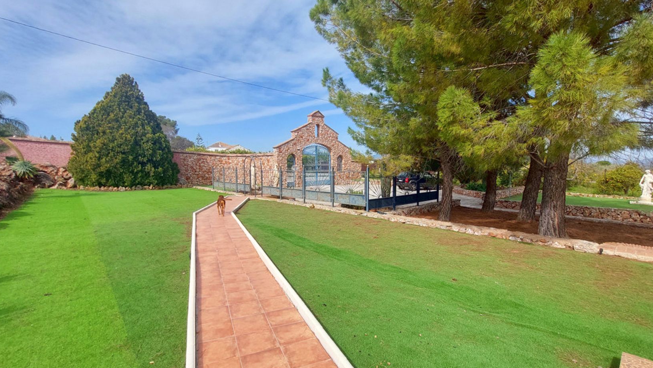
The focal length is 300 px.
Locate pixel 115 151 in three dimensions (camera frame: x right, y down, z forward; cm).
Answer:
(-1303, -197, 1845)

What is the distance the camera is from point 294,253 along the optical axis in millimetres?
5234

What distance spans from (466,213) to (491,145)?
6857 mm

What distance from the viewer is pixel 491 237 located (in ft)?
21.3

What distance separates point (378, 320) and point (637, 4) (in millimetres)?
6787

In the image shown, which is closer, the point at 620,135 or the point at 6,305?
the point at 6,305

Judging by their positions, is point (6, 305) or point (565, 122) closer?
point (6, 305)

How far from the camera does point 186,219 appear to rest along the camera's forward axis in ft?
28.4

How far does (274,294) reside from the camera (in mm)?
3620

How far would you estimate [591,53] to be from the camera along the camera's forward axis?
12.5 ft

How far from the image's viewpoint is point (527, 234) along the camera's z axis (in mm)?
6208

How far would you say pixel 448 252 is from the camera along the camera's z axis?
5383 millimetres

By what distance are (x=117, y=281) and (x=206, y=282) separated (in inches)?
48.0

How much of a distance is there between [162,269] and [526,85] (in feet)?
24.0

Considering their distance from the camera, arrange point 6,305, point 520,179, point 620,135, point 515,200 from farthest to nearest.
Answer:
point 520,179 → point 515,200 → point 620,135 → point 6,305

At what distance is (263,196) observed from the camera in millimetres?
15200

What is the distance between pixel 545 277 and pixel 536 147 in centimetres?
239

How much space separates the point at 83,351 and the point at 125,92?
2223 centimetres

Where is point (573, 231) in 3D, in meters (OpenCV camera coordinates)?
(6.41, 1.25, 7.71)

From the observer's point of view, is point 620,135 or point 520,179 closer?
point 620,135

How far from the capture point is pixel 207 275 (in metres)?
4.19

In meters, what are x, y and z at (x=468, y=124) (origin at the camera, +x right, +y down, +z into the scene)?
(2.53, -1.04, 5.32)

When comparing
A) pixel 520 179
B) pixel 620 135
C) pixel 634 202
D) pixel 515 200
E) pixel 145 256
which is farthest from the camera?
pixel 520 179
